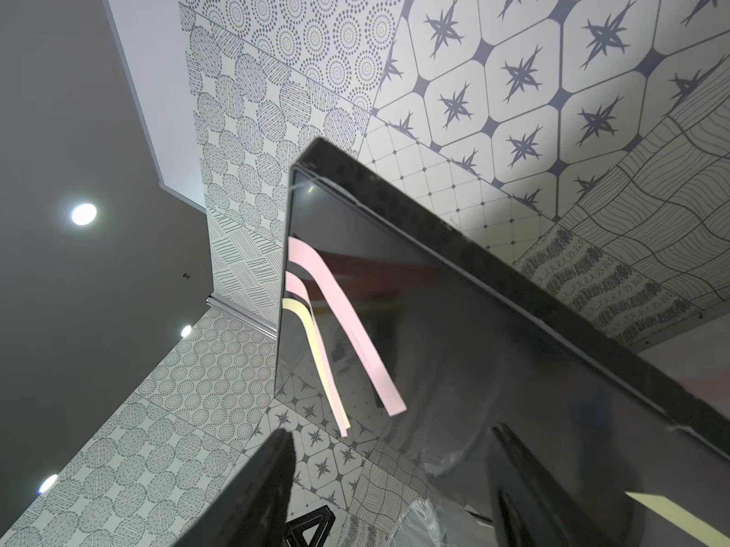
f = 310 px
forward gap from the gripper tips along the tool axis to the yellow strip @ [659, 503]: 1.9cm.
forward gap from the gripper tips along the tool axis to the loose-looking pink strip @ [303, 254]: 5.3cm.
left-right and up-down from the gripper axis to the loose-looking pink strip @ [303, 254]: Left by 3.5cm; up by 3.4cm.
left-right and up-down from the gripper axis to the yellow strip @ [659, 503]: Right by 12.4cm; down by 6.6cm.
